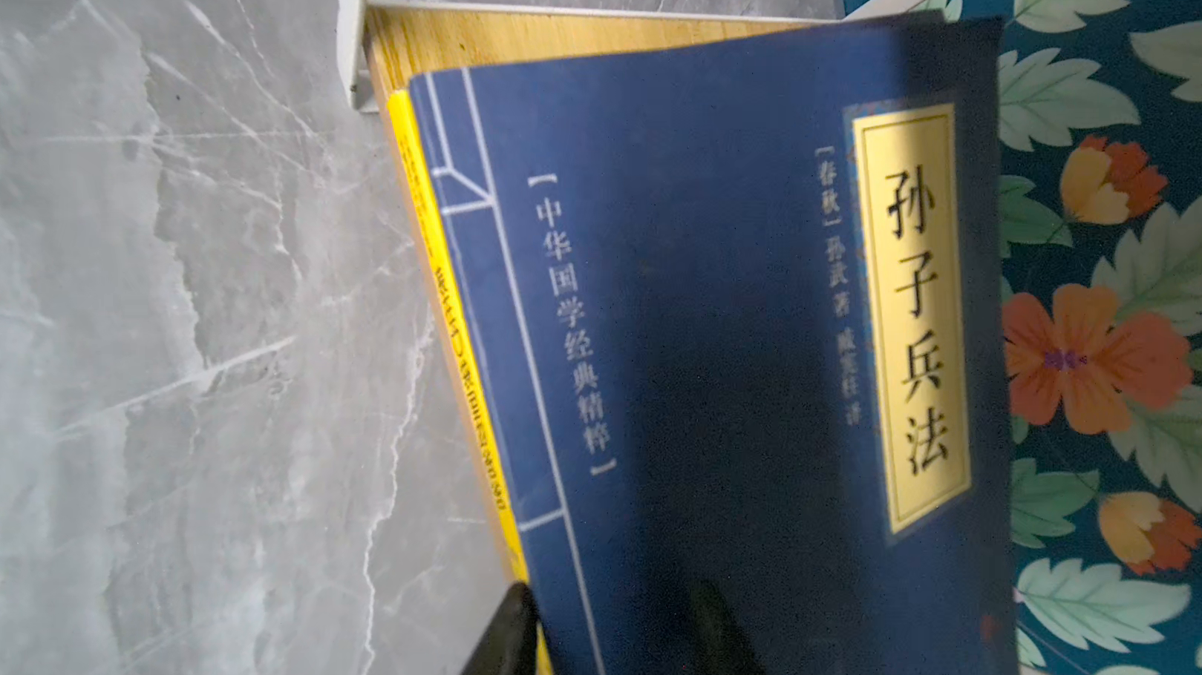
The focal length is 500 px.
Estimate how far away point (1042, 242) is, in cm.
25.7
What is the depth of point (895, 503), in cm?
11.7
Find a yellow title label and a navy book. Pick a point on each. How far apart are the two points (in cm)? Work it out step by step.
Yellow title label: at (905, 145), depth: about 11.1 cm
Navy book: at (707, 226), depth: about 9.2 cm
Gap in the image plane: about 5.2 cm
Depth gap = 11.1 - 9.2 = 1.9 cm
Straight-line distance = sqrt(gap in the image plane^2 + depth gap^2) = sqrt(5.2^2 + 1.9^2) = 5.5 cm
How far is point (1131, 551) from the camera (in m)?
0.248
